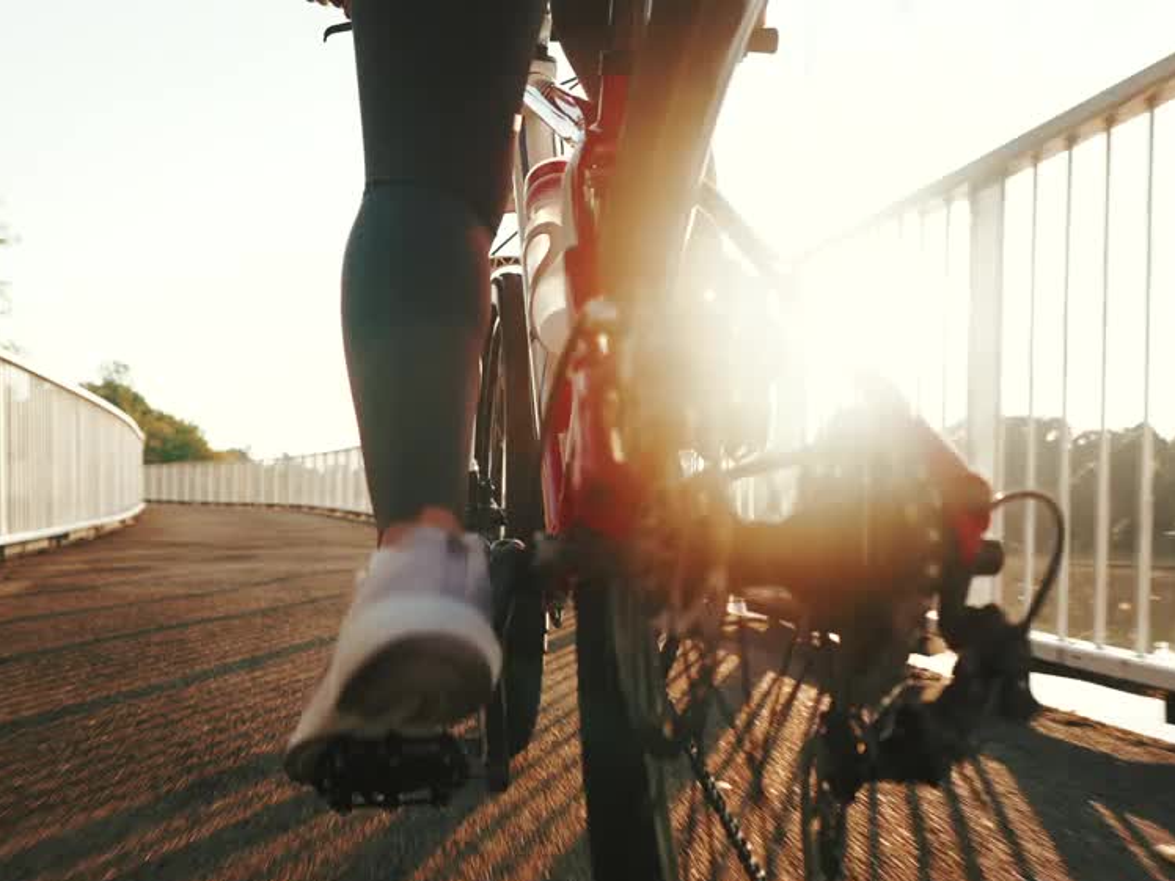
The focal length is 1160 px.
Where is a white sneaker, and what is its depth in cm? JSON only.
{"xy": [406, 649], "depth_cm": 61.4}
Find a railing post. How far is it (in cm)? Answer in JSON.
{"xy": [985, 338], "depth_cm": 214.0}
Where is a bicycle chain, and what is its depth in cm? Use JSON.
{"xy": [746, 853], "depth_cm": 70.3}
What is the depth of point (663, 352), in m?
0.580
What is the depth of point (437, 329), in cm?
71.4
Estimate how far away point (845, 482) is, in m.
0.516
